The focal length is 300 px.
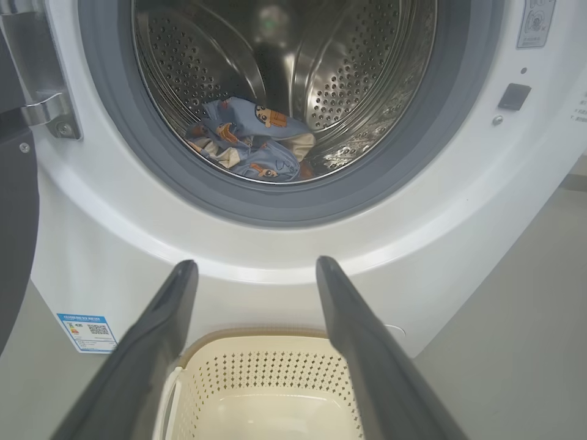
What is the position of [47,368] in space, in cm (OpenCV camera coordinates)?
(-38.8, 23.6, 43.3)

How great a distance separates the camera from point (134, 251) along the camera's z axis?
0.318 m

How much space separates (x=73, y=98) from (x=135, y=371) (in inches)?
10.06

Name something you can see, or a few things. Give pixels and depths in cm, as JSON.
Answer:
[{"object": "steel drum", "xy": [350, 74], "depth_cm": 53.1}]

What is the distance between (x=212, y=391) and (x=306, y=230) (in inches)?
11.68

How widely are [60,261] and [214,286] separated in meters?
0.179

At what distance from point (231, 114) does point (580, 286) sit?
0.922 m

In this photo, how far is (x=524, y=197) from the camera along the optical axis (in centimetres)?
32.3

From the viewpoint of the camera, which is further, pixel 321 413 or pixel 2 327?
pixel 321 413

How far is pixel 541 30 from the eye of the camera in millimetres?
236

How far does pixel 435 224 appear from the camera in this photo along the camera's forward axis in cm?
34.8

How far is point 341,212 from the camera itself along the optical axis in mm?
335

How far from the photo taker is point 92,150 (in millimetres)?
255

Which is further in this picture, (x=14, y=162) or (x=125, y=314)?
(x=125, y=314)

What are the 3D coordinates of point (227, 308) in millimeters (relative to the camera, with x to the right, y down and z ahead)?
(-89, 118, 397)

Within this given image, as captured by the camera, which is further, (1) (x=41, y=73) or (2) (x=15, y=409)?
(2) (x=15, y=409)

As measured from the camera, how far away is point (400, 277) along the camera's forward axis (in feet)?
1.267

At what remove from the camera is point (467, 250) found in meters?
0.366
